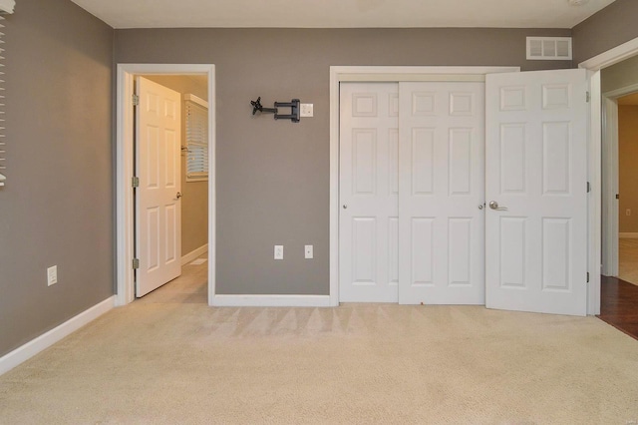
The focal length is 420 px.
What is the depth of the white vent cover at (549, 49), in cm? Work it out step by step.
Edges: (525, 48), (572, 49)
Actual span ≈ 39.3 cm
Span in pixels = sqrt((572 - 525)^2 + (49 - 48)^2) = 47 px
Distance from the camera = focal length * actual span / span in pixels = 420 * 39.3 / 47 = 351.2 cm
